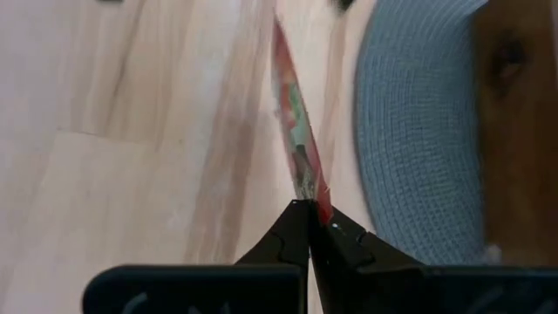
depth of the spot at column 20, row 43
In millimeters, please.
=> 135mm
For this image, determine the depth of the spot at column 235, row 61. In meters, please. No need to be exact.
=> 0.16m
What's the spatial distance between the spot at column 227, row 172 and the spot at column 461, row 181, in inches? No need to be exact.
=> 6in
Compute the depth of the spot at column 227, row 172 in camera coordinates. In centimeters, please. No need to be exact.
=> 15cm
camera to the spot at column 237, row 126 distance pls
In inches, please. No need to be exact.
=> 6in
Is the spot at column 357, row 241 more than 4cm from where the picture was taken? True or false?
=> true
